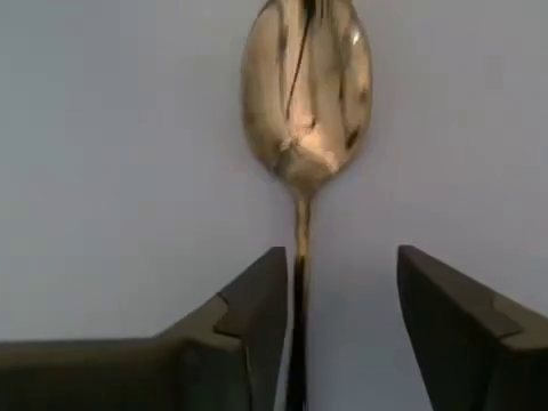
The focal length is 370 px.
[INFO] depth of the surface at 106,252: 0.126m
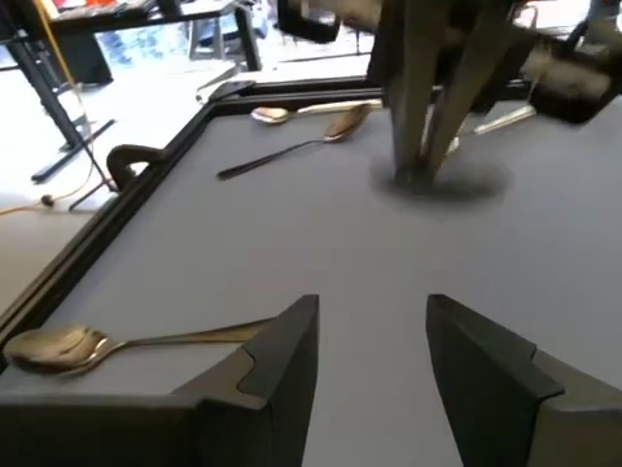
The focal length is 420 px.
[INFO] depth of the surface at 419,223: 0.372m
